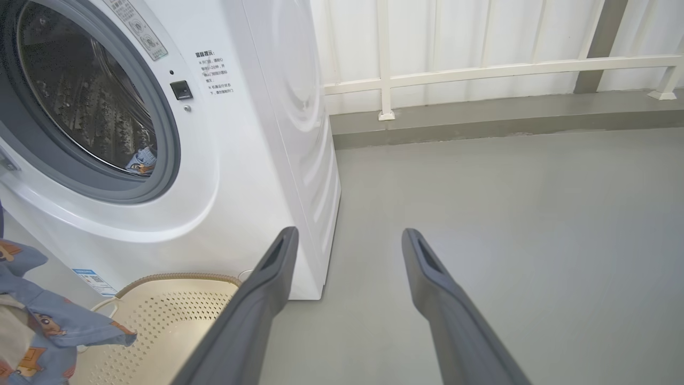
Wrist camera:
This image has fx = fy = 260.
The z-distance from the camera to the point at (587, 41) is 31.0 in.
Of the point at (323, 21) and the point at (247, 101), the camera is farther from the point at (323, 21).
The point at (444, 250) has a depth from the camera of 21.7 in.
When the point at (122, 198) and the point at (624, 75) are compared by camera distance, the farther is the point at (624, 75).
The point at (429, 158) sits 32.2 in from the camera.
The estimated distance from the point at (587, 41) to the point at (247, 101) is 42.4 in.
